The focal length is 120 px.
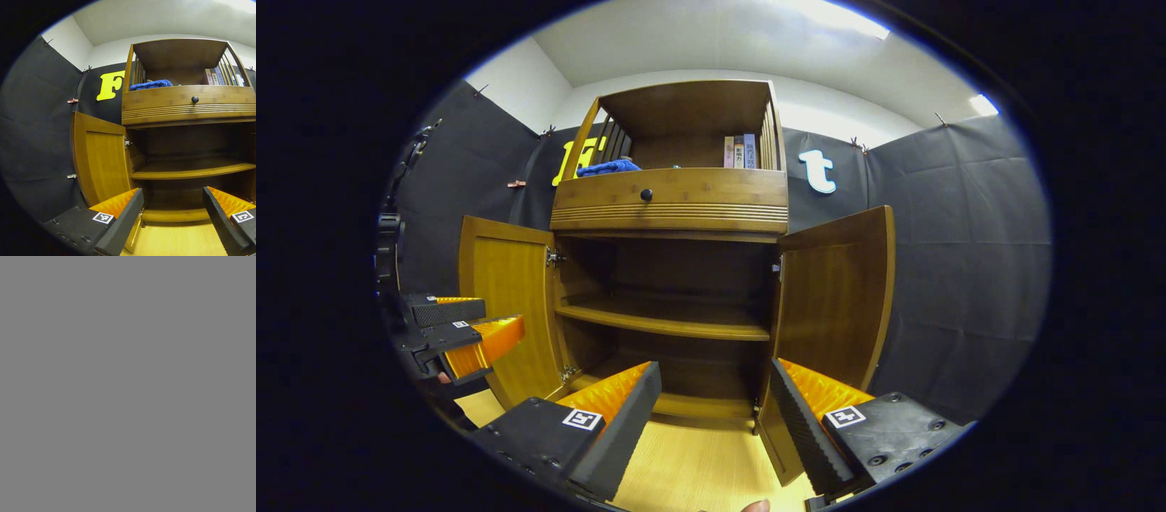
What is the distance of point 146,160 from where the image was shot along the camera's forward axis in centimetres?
72.1

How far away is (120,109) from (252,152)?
93.0 centimetres

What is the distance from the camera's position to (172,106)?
1.342ft

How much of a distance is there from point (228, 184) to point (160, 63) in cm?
111.8

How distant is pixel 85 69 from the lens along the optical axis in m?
1.258

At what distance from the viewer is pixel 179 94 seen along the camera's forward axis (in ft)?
1.325

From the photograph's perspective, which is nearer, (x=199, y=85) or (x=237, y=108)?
(x=237, y=108)

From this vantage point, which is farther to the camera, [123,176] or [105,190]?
[123,176]

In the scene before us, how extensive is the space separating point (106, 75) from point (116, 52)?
45.8 centimetres

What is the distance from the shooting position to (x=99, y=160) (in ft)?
0.906

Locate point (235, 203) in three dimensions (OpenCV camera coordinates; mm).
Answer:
(87, 81, 55)

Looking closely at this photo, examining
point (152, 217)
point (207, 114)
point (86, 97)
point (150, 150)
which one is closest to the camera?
point (207, 114)

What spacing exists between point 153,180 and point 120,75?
3.433 ft

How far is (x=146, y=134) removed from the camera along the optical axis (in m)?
0.784

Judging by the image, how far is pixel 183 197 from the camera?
57.6 cm

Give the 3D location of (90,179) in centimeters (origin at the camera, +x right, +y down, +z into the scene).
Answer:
(-8.6, 11.4, 22.1)

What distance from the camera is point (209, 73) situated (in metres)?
0.562

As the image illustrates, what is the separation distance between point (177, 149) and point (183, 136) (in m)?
0.099

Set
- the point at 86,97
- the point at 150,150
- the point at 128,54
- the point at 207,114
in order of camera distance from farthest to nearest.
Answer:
the point at 86,97 → the point at 150,150 → the point at 128,54 → the point at 207,114

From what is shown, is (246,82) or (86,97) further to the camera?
(86,97)

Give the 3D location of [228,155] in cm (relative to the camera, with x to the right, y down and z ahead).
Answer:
(57.8, 19.0, 50.9)

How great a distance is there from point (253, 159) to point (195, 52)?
0.804 metres

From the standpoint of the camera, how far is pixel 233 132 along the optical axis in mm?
482
